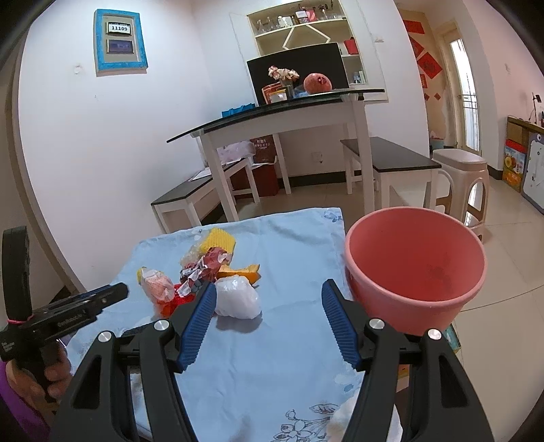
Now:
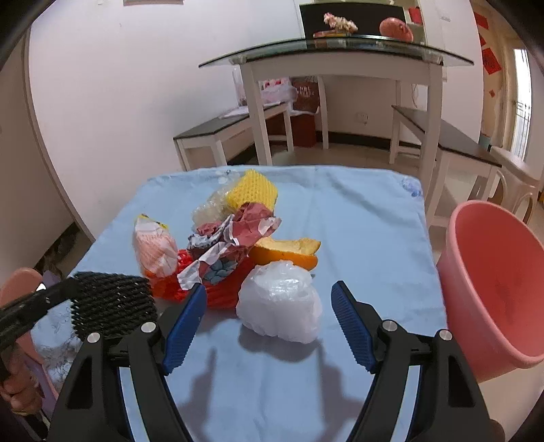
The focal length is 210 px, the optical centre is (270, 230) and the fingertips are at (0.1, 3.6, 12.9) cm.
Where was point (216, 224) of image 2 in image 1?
[195, 263]
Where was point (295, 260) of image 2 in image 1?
[243, 275]
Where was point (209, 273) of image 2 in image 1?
[194, 288]
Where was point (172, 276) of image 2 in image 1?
[173, 300]
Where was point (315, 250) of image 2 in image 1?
[257, 269]
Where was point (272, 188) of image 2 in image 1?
[230, 238]
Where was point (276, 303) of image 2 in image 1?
[229, 292]
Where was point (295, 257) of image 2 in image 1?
[242, 274]
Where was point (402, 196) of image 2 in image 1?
[321, 223]
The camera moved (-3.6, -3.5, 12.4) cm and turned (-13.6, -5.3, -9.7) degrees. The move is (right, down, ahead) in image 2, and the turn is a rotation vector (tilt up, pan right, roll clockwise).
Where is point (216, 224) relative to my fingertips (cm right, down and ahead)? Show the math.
Match in image 1: (195, 263)
Lens distortion: too large to triangulate
Depth by eye ≈ 18.1 cm
Right of the camera = (x - centre x) × depth / focal length = (216 - 270) × 18.1 / 210 = -4.7 cm
Down from the camera = (y - centre y) × depth / focal length = (224 - 230) × 18.1 / 210 = -0.5 cm
From the fingertips = (right, down, depth) - fingertips = (-4.7, -0.5, 18.1) - (0.1, 3.6, 12.9) = (-4.8, -4.1, 5.2) cm
Between the fingers? no
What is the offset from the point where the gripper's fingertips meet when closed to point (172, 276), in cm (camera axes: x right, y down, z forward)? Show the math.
Match in image 1: (173, 300)
Lens distortion: too large to triangulate
Depth by eye ≈ 17.0 cm
Right of the camera ≈ -8.7 cm
Down from the camera ≈ 4.1 cm
From the fingertips = (right, down, depth) - fingertips = (-8.7, 4.1, 17.0) - (0.1, 3.6, 12.9) = (-8.8, 0.5, 4.1) cm
Between the fingers? no
